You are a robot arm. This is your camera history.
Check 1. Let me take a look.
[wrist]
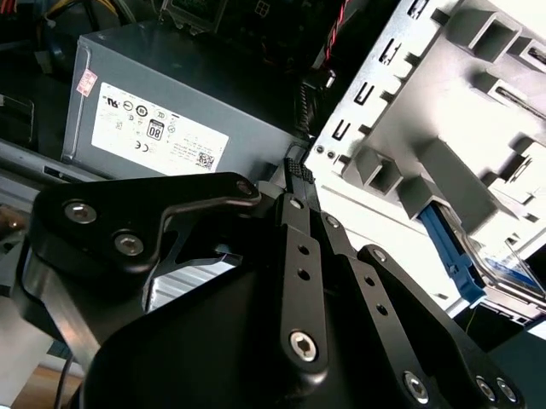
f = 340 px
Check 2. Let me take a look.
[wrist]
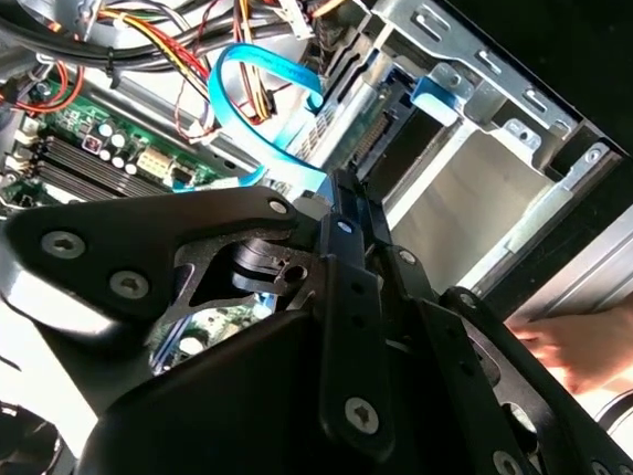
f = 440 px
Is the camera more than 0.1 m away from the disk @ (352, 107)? yes
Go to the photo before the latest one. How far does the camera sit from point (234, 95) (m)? about 0.208 m
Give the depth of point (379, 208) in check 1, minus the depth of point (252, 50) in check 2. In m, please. 0.238 m
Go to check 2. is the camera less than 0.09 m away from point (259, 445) yes
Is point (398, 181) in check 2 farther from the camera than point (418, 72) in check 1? no
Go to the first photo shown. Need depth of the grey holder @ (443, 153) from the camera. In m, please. about 0.336 m
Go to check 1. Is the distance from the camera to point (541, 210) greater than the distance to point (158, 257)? yes
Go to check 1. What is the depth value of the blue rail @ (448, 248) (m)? about 0.309 m
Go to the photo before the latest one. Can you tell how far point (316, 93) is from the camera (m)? about 0.313 m
